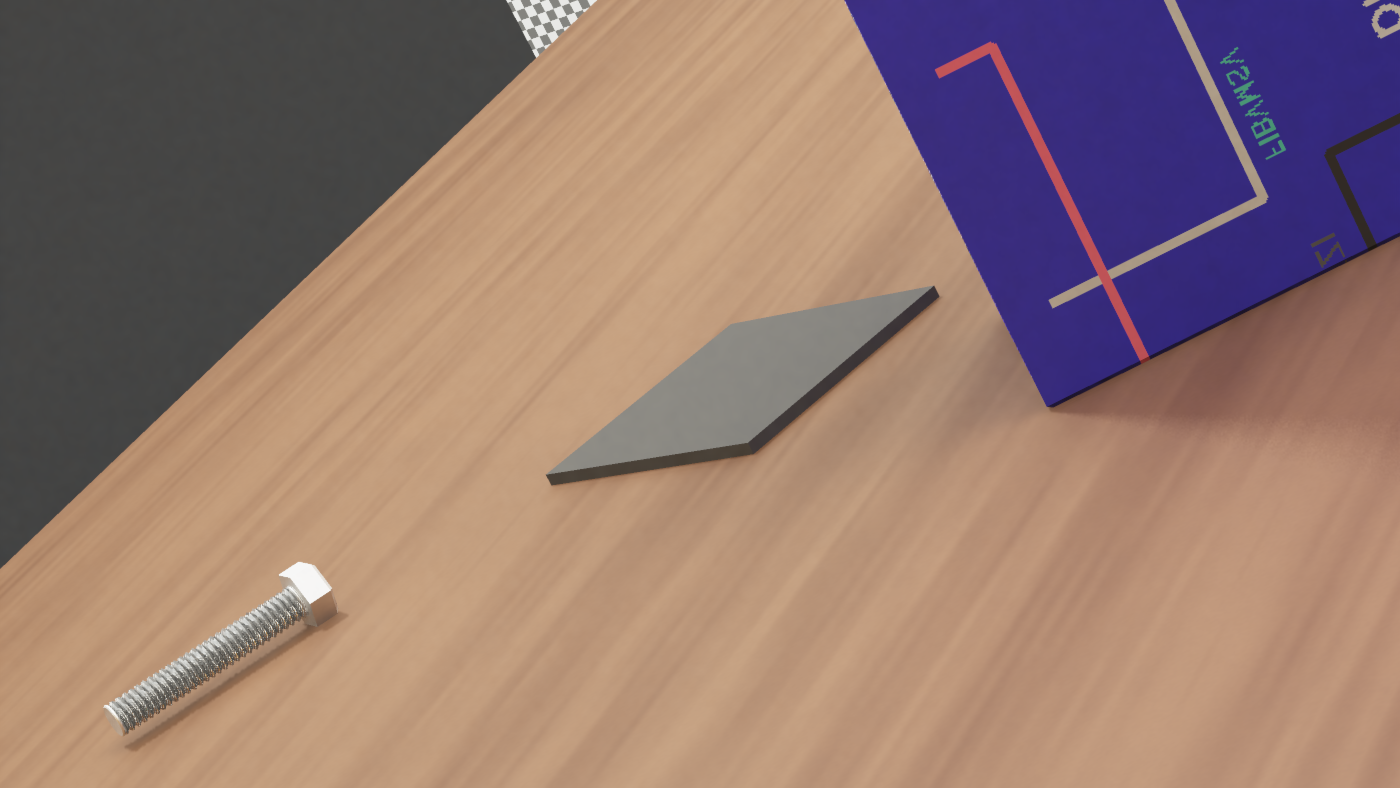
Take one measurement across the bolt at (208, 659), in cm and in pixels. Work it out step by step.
Actual size ~ 4.2 cm
Edges: (111, 725), (326, 581)
Size in the image = sqrt((326 - 111)**2 + (725 - 581)**2) = 259 px
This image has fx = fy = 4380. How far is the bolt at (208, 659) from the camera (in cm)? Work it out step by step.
Depth = focal length * actual size / size in the image = 4380 * 4.2 / 259 = 71.0 cm
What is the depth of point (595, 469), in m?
0.71
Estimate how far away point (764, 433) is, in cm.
68.2
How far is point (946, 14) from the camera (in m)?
0.61
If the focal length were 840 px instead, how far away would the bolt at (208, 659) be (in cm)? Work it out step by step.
Depth = focal length * actual size / size in the image = 840 * 4.2 / 259 = 13.6 cm
